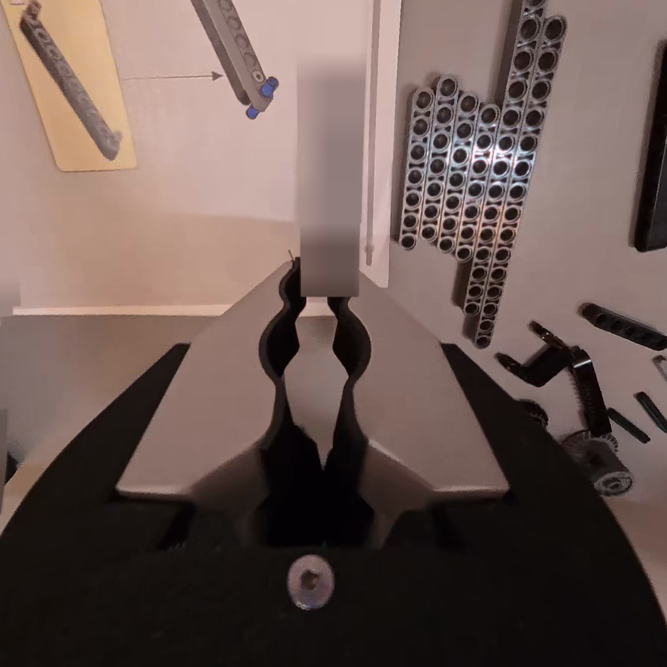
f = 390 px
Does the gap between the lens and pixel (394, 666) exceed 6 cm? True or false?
False.
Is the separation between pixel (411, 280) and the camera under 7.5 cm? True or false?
False.
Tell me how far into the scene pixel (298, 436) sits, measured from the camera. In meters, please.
0.211 m.
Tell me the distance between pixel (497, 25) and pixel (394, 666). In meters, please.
0.161 m.
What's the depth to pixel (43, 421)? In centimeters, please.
20.2 cm.
